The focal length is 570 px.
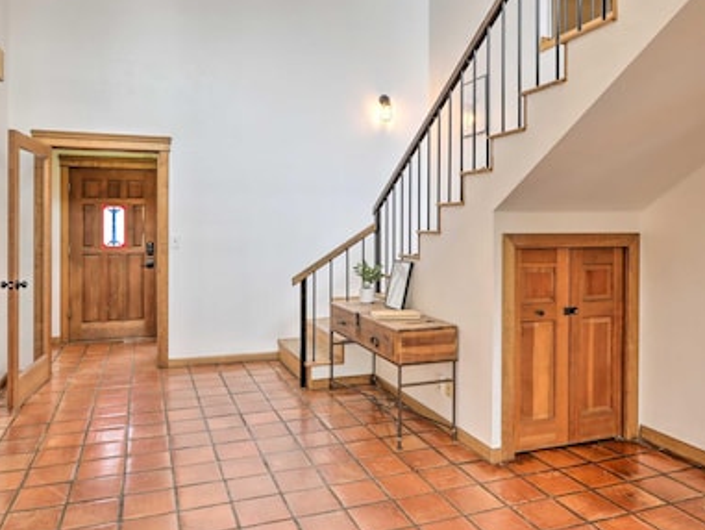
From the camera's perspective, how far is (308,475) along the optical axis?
3232mm

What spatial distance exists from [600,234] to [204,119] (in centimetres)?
378

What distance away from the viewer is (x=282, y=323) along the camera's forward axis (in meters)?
5.89

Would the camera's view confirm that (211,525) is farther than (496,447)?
No

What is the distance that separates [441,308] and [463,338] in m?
0.31

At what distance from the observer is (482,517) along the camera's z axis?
2.80 metres

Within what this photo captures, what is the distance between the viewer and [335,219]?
6041 mm

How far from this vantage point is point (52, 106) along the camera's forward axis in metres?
5.09

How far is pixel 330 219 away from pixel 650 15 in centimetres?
414

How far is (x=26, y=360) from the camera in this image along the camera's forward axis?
4719 millimetres

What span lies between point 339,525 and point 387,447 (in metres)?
0.94

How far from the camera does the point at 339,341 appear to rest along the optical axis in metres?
4.79

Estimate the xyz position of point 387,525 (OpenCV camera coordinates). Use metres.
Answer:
(0.16, 1.18, 2.72)

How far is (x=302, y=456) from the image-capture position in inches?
137

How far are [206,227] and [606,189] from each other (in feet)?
12.2

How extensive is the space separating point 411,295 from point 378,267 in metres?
0.66

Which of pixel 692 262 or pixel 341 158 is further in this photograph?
pixel 341 158

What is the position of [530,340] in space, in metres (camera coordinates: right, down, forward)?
(1.07, 0.44, 3.52)

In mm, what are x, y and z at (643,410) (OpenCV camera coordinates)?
(1856, 918, 3769)

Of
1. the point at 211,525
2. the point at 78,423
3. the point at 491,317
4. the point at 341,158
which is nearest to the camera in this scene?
the point at 211,525

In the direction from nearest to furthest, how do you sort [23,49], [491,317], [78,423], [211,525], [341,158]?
[211,525] → [491,317] → [78,423] → [23,49] → [341,158]

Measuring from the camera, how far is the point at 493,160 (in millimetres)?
3214

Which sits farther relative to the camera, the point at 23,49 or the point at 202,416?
the point at 23,49
